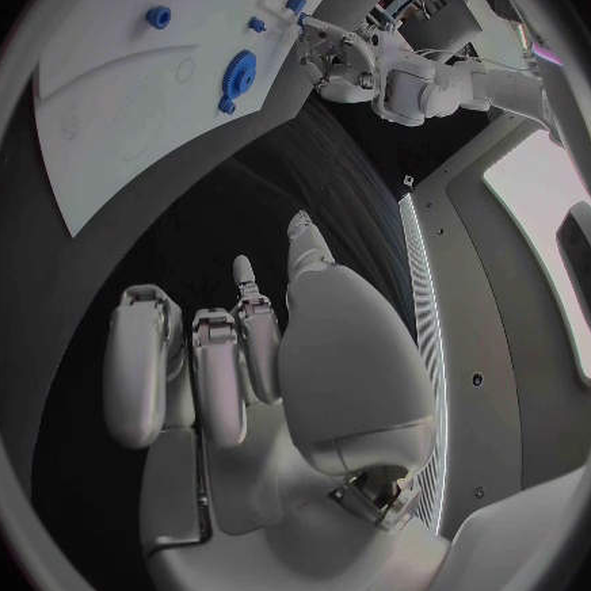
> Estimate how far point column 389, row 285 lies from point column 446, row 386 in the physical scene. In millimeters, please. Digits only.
804
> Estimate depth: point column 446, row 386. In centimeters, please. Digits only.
105.3
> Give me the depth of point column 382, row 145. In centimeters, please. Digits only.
224.8
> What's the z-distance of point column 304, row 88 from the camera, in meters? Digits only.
0.470
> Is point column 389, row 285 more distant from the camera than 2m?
Nope.
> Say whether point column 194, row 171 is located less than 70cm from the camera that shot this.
Yep.
